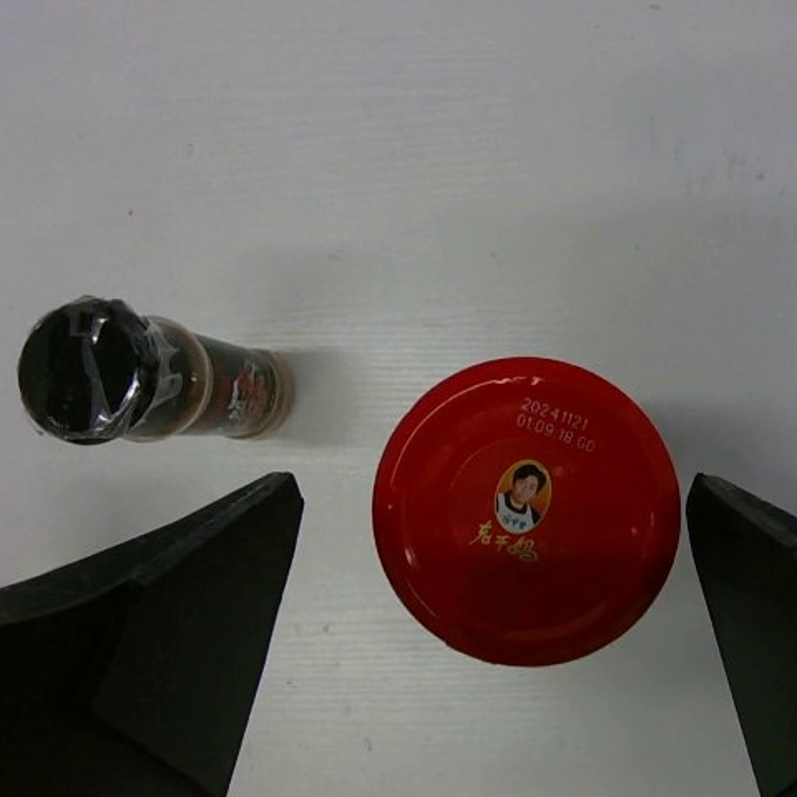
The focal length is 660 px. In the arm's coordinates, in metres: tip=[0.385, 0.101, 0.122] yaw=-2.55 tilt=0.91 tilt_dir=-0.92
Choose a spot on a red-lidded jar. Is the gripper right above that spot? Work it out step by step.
Red-lidded jar: at (527, 510)
Where the gripper would land: (489, 487)
Offset right in the image ≈ 0.009 m
Offset up in the image ≈ -0.004 m
Image right, in the arm's axes = (cos(yaw), sin(yaw)) = (cos(-2.55), sin(-2.55)) = (-0.830, -0.558)
Image up, in the arm's axes = (-sin(yaw), cos(yaw)) = (0.558, -0.830)
Move = offset right × image right + offset up × image up = 0.009 × (-0.830, -0.558) + (-0.004) × (0.558, -0.830) = (-0.010, -0.002) m
New position = tip + move = (0.385, 0.101) + (-0.010, -0.002) = (0.375, 0.099) m
Distance to move = √((-0.010)² + (-0.002)²) = 0.010 m
Lined up (within 0.02 m)? 0.010 < 0.02, so yes
